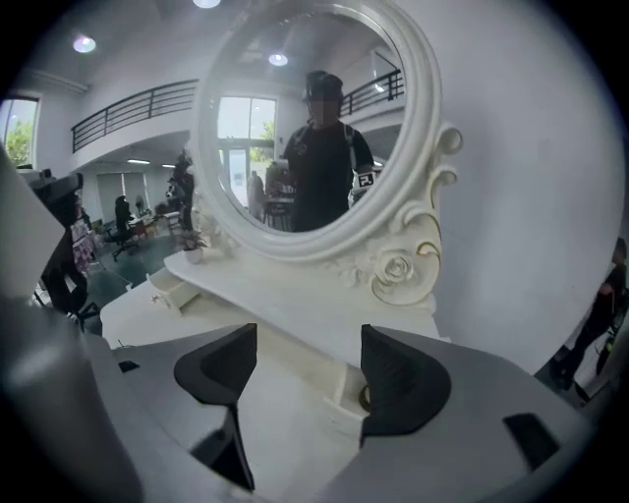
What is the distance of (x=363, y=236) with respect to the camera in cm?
24.7

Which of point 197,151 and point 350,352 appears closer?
point 350,352

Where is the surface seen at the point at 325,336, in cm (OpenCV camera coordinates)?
(2.5, 13.9, 21.8)

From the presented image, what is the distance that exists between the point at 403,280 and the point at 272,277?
0.883 feet

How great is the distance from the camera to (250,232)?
34.6cm

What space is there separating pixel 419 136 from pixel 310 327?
0.339 m

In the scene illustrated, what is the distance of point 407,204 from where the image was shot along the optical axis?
0.650 ft

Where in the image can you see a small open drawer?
(346, 393)

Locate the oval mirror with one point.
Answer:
(294, 129)

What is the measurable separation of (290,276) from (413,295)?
0.254m

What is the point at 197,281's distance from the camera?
29.7 cm

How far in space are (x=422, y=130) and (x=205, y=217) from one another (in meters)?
0.529

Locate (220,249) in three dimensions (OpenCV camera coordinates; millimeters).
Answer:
(-280, -3, 423)

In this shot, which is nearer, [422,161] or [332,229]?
[422,161]

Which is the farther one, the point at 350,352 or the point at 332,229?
the point at 332,229

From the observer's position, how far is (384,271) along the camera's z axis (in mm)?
249

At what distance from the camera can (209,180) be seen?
0.334 metres

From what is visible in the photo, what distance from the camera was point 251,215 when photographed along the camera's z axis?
36.3cm

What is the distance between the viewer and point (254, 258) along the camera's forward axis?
0.365 m
